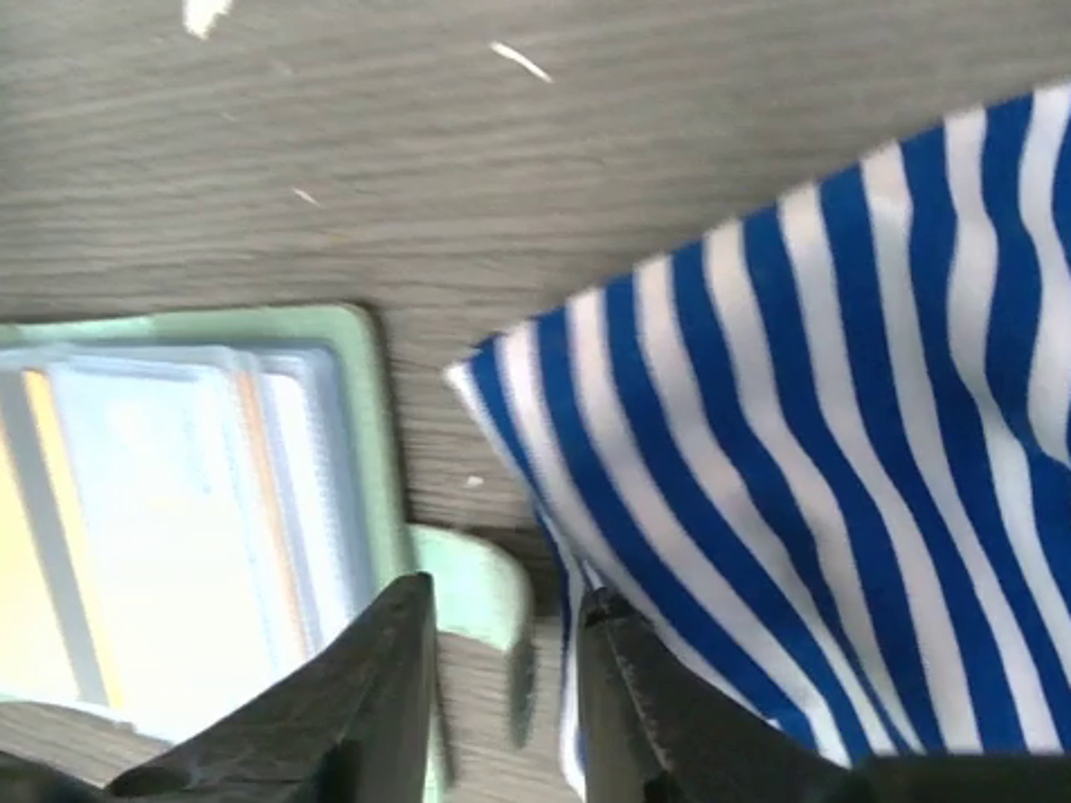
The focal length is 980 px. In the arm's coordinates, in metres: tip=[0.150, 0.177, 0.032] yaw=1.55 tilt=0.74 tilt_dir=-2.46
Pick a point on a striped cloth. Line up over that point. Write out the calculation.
Striped cloth: pixel (1006, 444)
Spot straight below the gripper: (558, 567)
Gap right in the picture ≈ 0.064 m
Gap up in the picture ≈ 0.032 m
Picture right, in the arm's axes = (cos(yaw), sin(yaw)) = (cos(1.55), sin(1.55)) = (0.021, 1.000)
Picture up, in the arm's axes = (-sin(yaw), cos(yaw)) = (-1.000, 0.021)
Move = gap right * picture right + gap up * picture up = 0.064 * (0.021, 1.000) + 0.032 * (-1.000, 0.021) = (-0.031, 0.065) m
Goal = tip + move = (0.150, 0.177) + (-0.031, 0.065) = (0.119, 0.242) m
Length of the move = sqrt((-0.031)^2 + 0.065^2) = 0.072 m
Lined up to begin with (within 0.02 m)? 0.072 >= 0.02, so no
